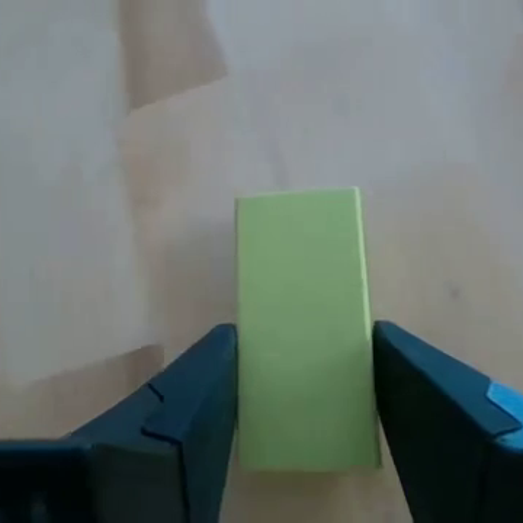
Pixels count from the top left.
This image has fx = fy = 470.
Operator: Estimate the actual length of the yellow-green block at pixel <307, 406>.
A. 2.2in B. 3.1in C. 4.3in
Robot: A. 2.2in
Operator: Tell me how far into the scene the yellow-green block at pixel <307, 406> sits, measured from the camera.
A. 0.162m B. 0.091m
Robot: B. 0.091m
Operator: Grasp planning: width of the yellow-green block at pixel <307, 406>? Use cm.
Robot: 2.6cm
